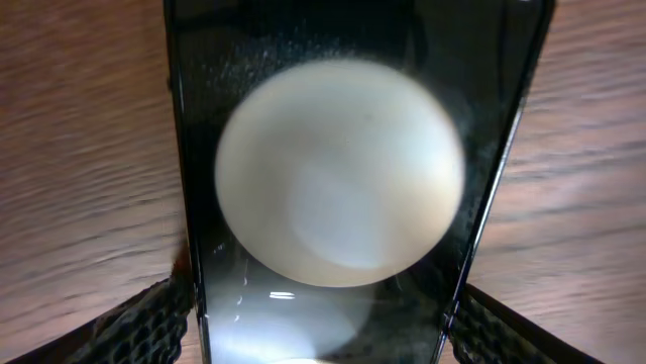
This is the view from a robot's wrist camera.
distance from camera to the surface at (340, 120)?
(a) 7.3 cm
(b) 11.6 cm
a
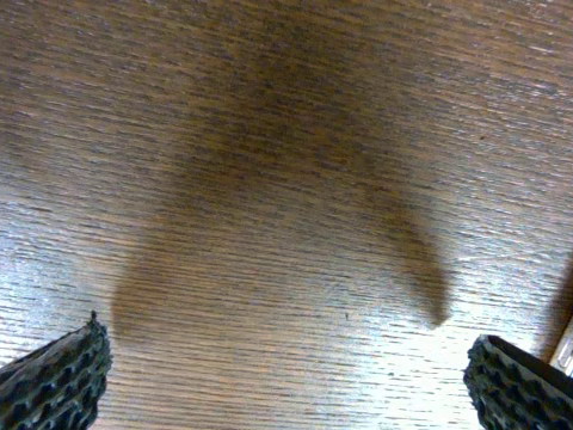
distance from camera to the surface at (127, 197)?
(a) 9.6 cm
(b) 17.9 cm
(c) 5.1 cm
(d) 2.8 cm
a
